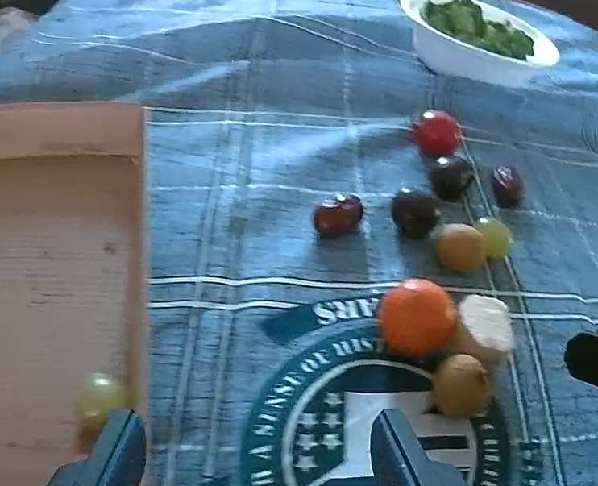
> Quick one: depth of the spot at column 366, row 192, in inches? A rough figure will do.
around 12 in
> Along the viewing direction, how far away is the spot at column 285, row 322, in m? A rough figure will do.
around 0.23 m
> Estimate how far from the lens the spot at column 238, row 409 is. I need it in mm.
around 195 mm
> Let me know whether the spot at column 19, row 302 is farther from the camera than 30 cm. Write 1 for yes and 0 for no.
0
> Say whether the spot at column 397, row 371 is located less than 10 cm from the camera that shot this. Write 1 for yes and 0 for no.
0
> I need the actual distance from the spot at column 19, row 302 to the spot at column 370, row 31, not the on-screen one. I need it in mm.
around 390 mm
